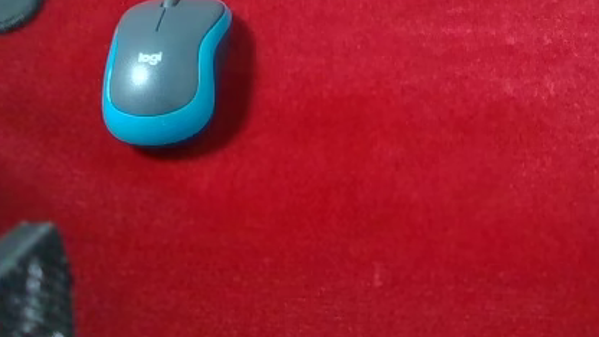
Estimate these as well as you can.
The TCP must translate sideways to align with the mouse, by 4.0 inches to the left.
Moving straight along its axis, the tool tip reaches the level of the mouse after 11.7 inches.
